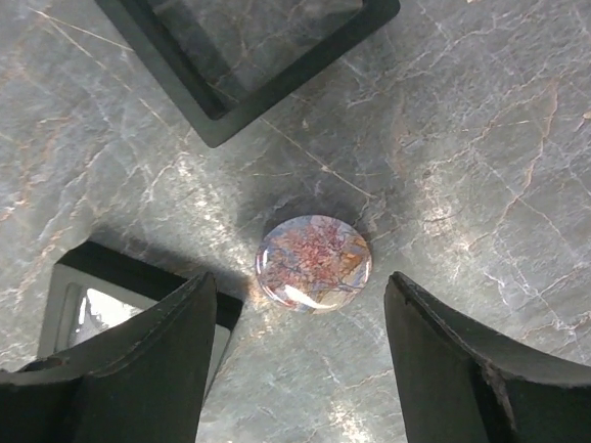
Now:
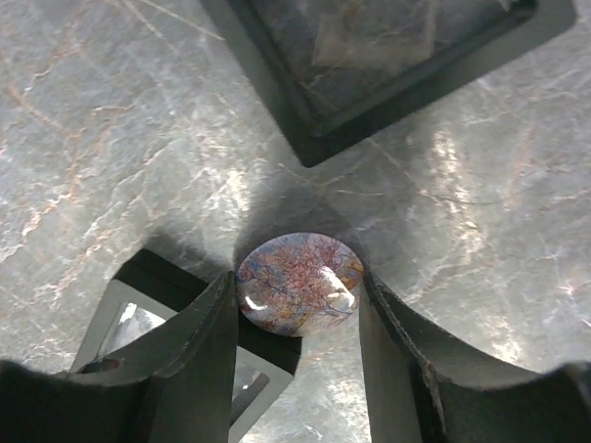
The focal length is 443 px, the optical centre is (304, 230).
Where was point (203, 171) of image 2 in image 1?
[137, 168]
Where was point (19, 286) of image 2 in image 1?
out of view
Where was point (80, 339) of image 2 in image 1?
[38, 339]
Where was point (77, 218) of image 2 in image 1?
[31, 222]
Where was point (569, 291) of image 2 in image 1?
[465, 246]
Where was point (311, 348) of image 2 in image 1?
[252, 327]
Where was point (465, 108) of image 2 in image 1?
[346, 92]
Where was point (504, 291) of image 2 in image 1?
[410, 252]
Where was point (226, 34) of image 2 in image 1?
[132, 42]
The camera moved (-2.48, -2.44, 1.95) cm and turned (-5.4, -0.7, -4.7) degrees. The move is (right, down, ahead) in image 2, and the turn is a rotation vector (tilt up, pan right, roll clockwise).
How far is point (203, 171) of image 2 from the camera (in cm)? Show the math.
Match in image 1: (137, 168)
Lens distortion: small
Corrected for the turn = (137, 168) rotated by (5.4, 0.7, 4.7) degrees = (147, 112)
Disparity in y = 112 − 171 = -59 px
Pixels from centre = 112 − 230 = -118 px
Depth = (focal length × move down − pixels from centre × move ahead) / disparity = (443 × (-2.44) − (-118) × 1.95) / (-59) = (-1080.92 − (-230.1)) / (-59) = -850.82 / (-59) = 14.4 cm
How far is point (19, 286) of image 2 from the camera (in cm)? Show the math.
Match in image 1: out of view, so can't triangulate
Estimated depth ≈ 17.3 cm
